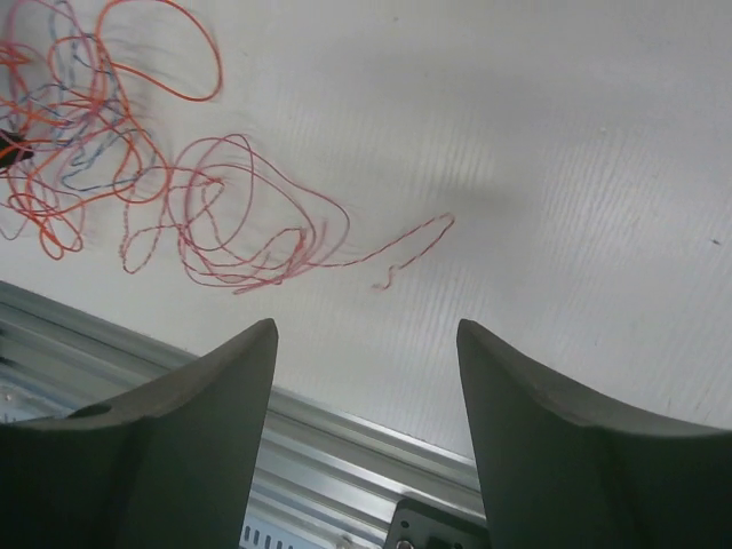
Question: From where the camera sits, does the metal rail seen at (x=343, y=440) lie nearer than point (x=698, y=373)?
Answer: No

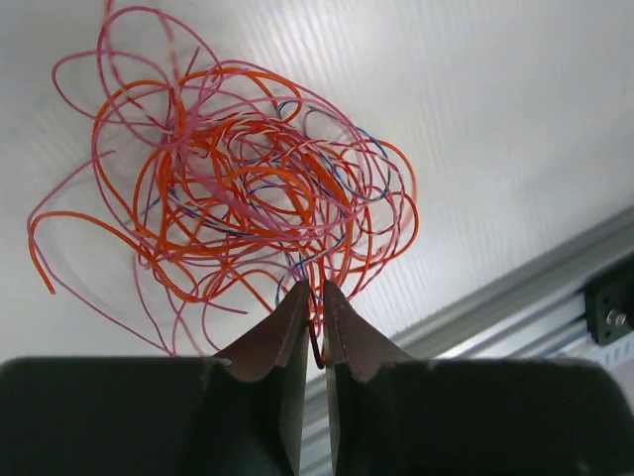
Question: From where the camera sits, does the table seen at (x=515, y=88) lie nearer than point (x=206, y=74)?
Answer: No

